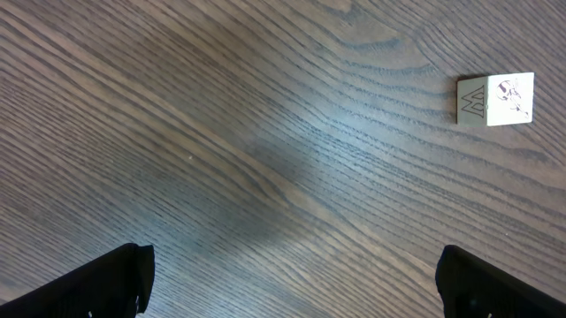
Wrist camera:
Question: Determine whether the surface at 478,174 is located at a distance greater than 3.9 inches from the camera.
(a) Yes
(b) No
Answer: (a)

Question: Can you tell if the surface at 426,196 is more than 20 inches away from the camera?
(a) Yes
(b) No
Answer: (b)

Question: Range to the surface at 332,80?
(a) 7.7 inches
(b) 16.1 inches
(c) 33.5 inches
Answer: (a)

